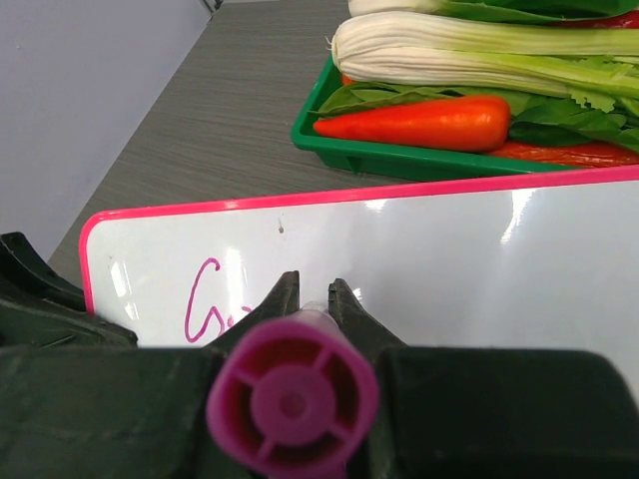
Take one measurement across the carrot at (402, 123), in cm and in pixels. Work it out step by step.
True size ≈ 17.2 cm
Opposite edges: (315, 123), (508, 123)
Size in pixels = 508 - 315 = 193 px
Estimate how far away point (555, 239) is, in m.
0.150
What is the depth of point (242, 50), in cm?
59.9
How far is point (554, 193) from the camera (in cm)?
15.0
